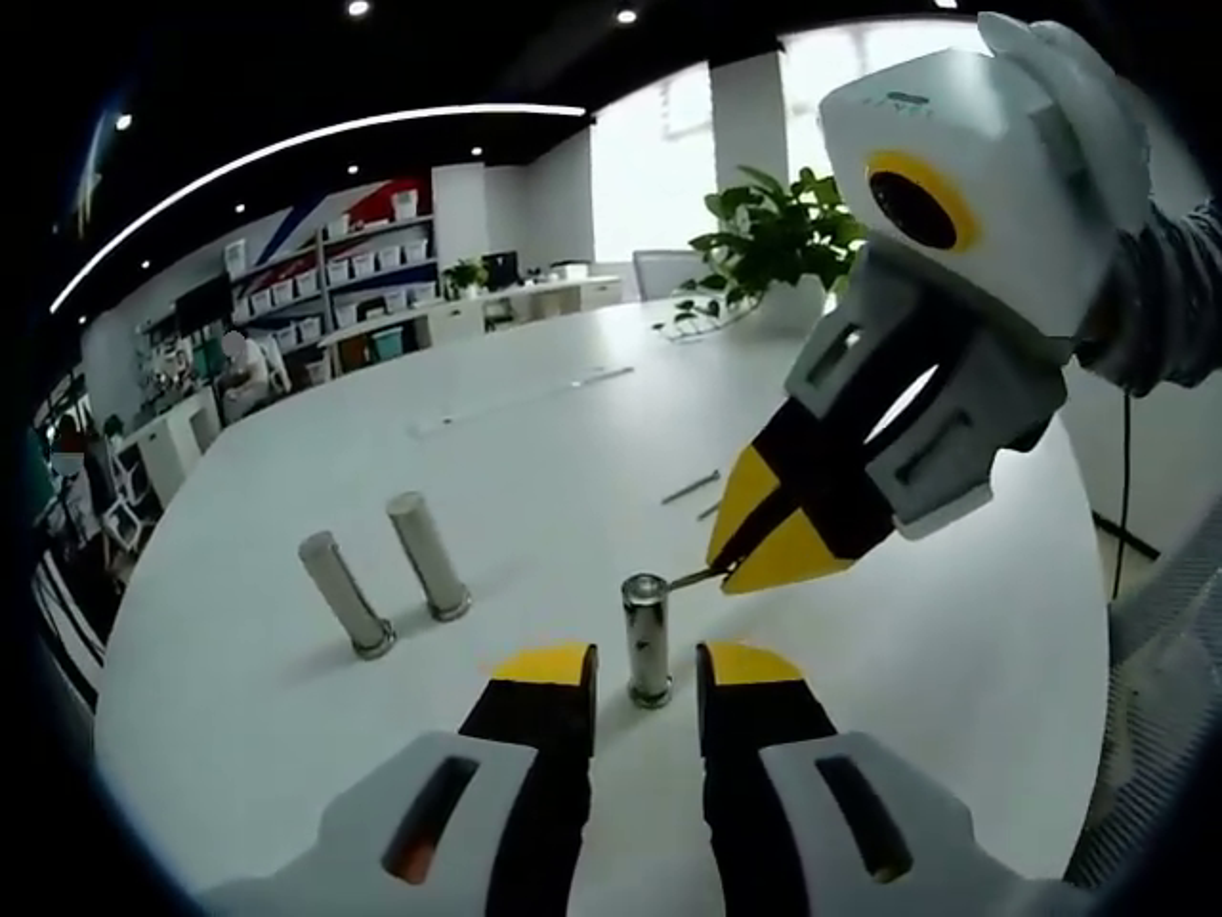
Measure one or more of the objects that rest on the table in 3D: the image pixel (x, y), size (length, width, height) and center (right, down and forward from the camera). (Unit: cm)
1. silver metal cylinder: [644, 597], [1.3, 1.1, 6.3], [1.2, 6.6, 12.6] cm

